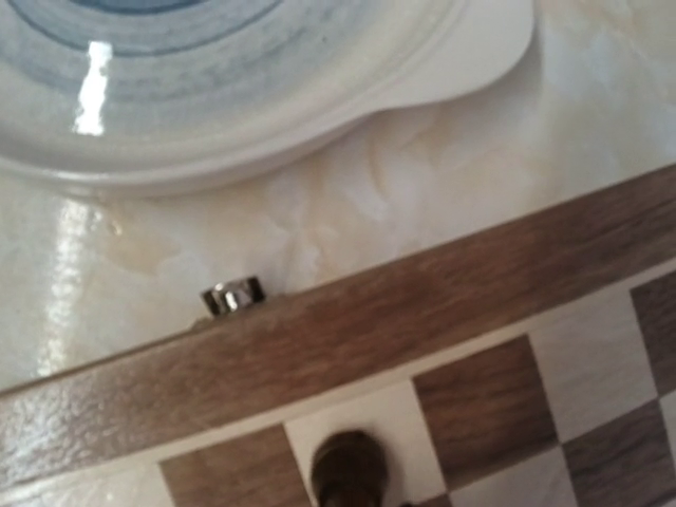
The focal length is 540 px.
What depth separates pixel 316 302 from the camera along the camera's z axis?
12.1 cm

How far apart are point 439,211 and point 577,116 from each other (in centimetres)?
5.5

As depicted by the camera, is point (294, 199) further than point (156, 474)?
Yes

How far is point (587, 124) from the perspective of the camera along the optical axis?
15.5 cm

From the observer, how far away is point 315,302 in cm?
12.1

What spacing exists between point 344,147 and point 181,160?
0.04 meters

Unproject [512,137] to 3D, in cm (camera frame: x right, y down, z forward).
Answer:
(5.3, -3.4, 15.2)

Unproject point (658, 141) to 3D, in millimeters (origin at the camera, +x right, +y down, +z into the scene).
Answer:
(106, -37, 157)

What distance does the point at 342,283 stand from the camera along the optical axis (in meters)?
0.12

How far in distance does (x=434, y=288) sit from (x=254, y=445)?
0.179ft

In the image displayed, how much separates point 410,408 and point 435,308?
2.4cm

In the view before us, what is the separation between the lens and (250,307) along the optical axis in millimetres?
123

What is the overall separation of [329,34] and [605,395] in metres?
0.12

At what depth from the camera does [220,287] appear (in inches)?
4.95

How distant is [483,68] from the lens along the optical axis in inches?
4.96

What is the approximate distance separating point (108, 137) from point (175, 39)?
0.03 metres

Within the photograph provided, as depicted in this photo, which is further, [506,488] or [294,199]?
[294,199]

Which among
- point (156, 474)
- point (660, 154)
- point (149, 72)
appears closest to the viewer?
point (156, 474)

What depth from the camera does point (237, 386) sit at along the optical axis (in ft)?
0.39

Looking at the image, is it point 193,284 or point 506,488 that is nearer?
point 506,488

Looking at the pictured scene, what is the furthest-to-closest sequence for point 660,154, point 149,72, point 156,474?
1. point 660,154
2. point 149,72
3. point 156,474

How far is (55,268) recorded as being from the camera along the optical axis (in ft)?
0.45

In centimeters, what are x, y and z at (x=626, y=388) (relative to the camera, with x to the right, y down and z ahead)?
(7.5, 3.4, 12.5)
